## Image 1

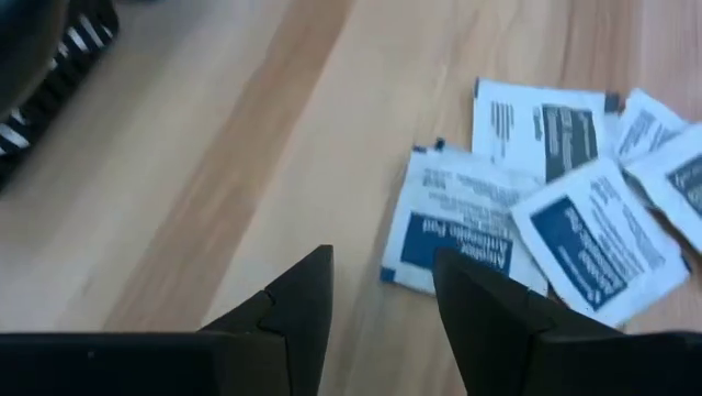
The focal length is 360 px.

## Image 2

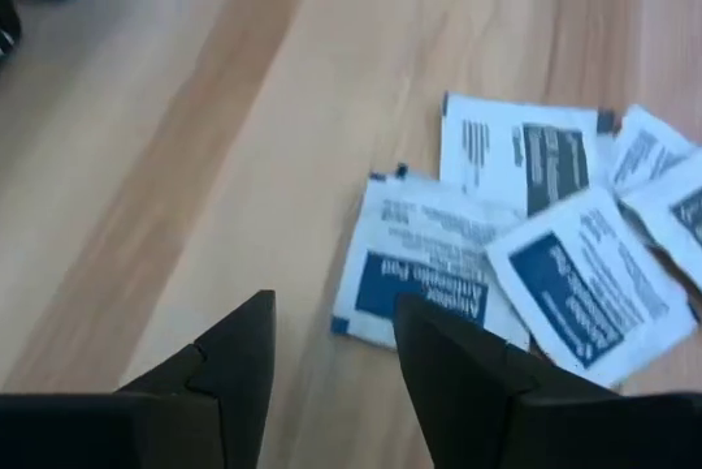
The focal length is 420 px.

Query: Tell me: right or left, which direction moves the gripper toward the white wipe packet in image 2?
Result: Right.
